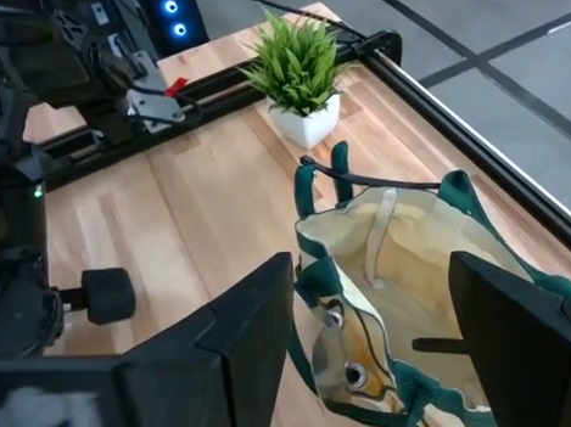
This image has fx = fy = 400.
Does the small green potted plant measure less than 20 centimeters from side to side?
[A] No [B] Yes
B

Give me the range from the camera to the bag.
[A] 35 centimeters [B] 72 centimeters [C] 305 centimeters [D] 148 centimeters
A

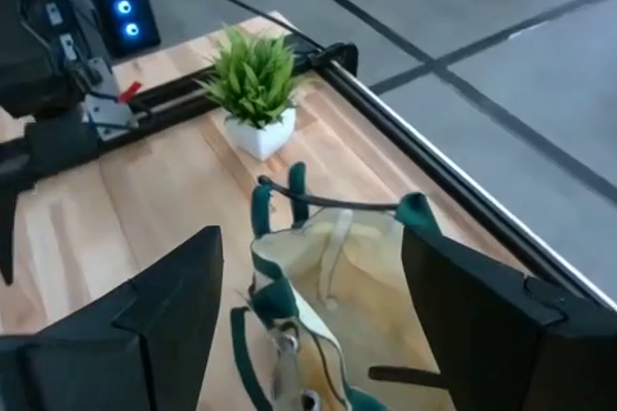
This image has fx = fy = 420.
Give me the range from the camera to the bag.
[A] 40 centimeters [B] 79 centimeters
A

